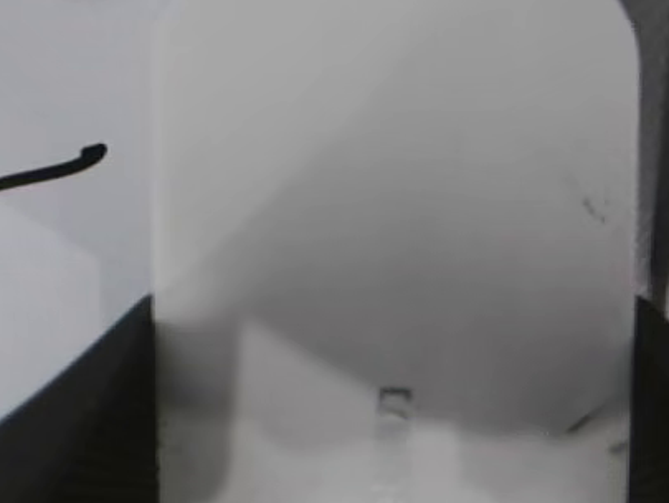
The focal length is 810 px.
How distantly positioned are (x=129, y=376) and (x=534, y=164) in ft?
0.175

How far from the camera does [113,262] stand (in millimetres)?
146

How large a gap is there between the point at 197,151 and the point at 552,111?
4.4 cm

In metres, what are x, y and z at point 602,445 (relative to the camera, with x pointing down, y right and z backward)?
(0.024, 0.034, -0.103)

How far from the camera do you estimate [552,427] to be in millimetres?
102

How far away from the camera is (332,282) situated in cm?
10.2

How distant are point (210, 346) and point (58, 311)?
0.056 meters

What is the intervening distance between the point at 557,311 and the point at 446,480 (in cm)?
2.5

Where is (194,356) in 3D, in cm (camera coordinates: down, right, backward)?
(1.3, -1.7, -10.5)

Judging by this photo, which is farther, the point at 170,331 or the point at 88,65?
the point at 88,65

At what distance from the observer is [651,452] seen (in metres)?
0.096

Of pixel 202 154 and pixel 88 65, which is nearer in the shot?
pixel 202 154

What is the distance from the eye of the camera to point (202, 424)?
0.107 m

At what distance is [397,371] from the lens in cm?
10.3

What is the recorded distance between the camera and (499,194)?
0.098 metres

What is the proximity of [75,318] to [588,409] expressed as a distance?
91 mm

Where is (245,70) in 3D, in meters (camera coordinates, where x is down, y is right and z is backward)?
(-0.022, -0.011, -0.099)

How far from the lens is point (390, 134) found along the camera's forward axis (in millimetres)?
99

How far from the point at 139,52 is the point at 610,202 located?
81 millimetres

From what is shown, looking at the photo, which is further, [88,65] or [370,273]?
[88,65]

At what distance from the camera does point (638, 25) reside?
12.7 cm
